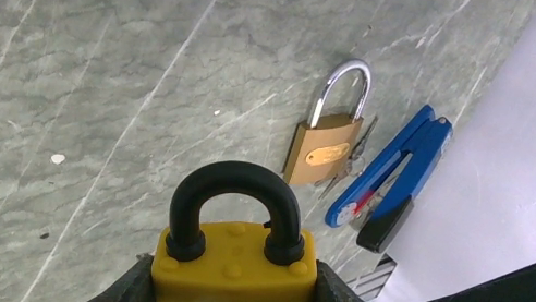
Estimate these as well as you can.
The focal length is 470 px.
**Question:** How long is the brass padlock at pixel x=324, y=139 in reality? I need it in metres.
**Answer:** 0.101 m

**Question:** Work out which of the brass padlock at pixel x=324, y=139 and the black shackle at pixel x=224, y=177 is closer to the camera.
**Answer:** the black shackle

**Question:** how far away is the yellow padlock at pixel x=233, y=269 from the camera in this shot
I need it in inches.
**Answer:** 4.8 in

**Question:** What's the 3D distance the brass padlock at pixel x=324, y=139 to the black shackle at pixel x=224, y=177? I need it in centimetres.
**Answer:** 25.5 cm

